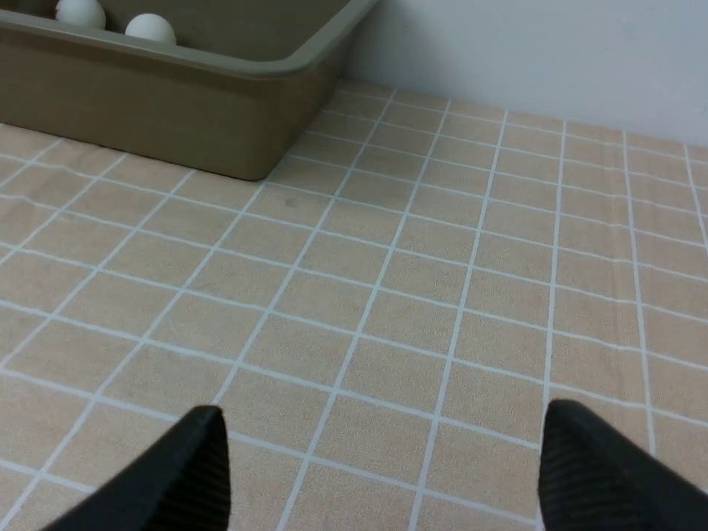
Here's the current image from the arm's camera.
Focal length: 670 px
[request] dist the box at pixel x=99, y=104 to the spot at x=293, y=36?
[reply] 19.7 centimeters
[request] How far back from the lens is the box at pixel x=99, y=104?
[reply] 43.7 centimeters
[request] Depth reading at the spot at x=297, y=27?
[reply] 56.6 centimeters
